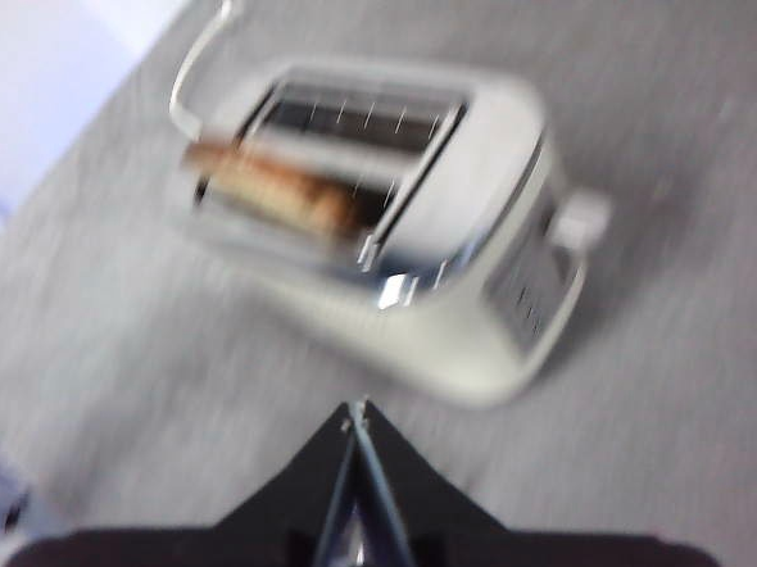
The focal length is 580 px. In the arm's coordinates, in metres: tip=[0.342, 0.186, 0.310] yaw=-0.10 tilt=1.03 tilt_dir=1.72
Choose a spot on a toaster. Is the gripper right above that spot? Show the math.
Toaster: at (453, 287)
Spot straight below the gripper: below the picture
Gap right in the picture ≈ 0.003 m
Gap up in the picture ≈ 0.118 m
Picture right, in the arm's axes = (cos(yaw), sin(yaw)) = (cos(-0.10), sin(-0.10)) = (0.995, -0.100)
Picture up, in the arm's axes = (-sin(yaw), cos(yaw)) = (0.100, 0.995)
Move = gap right * picture right + gap up * picture up = 0.003 * (0.995, -0.100) + 0.118 * (0.100, 0.995) = (0.015, 0.117) m
Goal = tip + move = (0.342, 0.186) + (0.015, 0.117) = (0.357, 0.303) m
Distance to move = sqrt(0.015^2 + 0.117^2) = 0.118 m
Lined up (within 0.02 m)? 0.118 >= 0.02, so no
